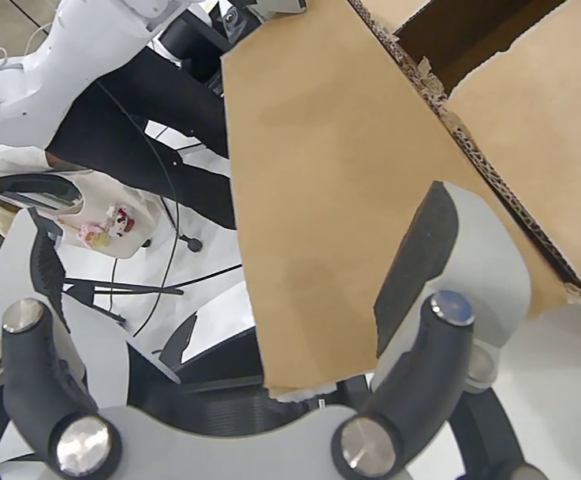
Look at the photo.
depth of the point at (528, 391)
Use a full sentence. Seen from the camera, the point at (528, 391) lies at a depth of 27.6 centimeters.
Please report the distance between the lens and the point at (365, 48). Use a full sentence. From where the picture was taken, the point at (365, 48) is about 23.3 centimeters away.
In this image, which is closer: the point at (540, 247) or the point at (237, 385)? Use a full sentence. Of the point at (540, 247) and the point at (237, 385), the camera is closer to the point at (540, 247).
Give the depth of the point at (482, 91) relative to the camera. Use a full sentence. As far as I can tell, the point at (482, 91) is 17.8 centimeters from the camera.
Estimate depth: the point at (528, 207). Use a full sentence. As far as I can tell, the point at (528, 207) is 15.2 centimeters from the camera.
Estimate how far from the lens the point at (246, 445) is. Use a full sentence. Along the camera's viewing axis, the point at (246, 445) is 6.4 centimeters out.
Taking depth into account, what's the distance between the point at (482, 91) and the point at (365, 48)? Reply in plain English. Straight-line distance, the point at (482, 91) to the point at (365, 48): 8.7 centimeters.
